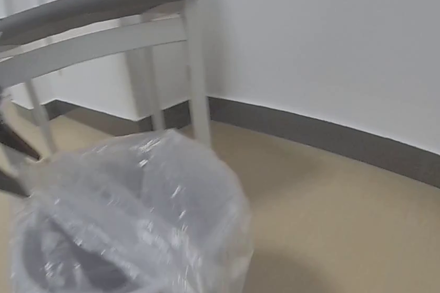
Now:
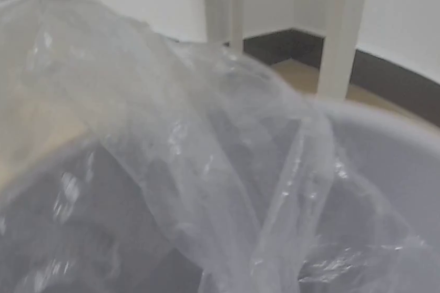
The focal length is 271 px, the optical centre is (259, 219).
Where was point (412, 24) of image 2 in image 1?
[274, 79]
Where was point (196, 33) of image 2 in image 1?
[129, 111]
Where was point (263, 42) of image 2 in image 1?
[176, 109]
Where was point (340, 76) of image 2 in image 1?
[203, 131]
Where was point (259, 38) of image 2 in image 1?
[173, 108]
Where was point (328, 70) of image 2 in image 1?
[196, 129]
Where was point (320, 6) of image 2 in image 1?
[215, 77]
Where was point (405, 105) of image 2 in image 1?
[283, 136]
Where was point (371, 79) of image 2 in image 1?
[257, 122]
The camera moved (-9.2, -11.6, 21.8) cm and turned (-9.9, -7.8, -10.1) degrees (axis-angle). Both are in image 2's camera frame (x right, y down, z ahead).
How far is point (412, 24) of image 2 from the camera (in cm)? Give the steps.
Match in image 1: (274, 79)
Lens distortion: too large to triangulate
Depth ≈ 44.2 cm
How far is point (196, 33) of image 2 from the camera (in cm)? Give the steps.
Match in image 1: (129, 111)
Lens distortion: too large to triangulate
Depth ≈ 53.1 cm
